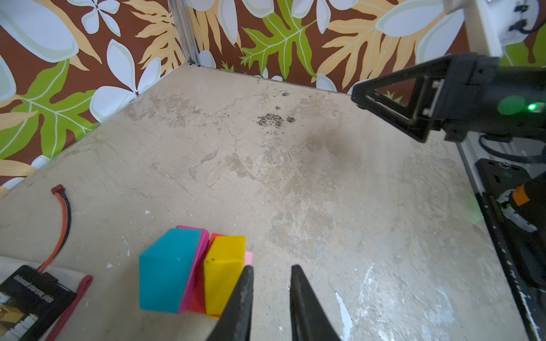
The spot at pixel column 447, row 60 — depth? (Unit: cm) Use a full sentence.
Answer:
The spot at pixel column 447, row 60 lies at roughly 14.7 centimetres from the camera.
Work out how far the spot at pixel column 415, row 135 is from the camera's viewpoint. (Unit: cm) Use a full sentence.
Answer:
The distance between the lens and the spot at pixel column 415, row 135 is 17.3 centimetres.
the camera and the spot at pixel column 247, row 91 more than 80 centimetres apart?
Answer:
nope
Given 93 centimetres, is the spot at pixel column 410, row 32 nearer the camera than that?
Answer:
yep
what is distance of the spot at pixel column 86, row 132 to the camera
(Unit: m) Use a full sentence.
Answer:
The camera is separated from the spot at pixel column 86, row 132 by 0.415 metres.
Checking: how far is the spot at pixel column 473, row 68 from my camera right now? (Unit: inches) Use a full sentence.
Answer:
Along the camera's viewing axis, the spot at pixel column 473, row 68 is 5.8 inches out.
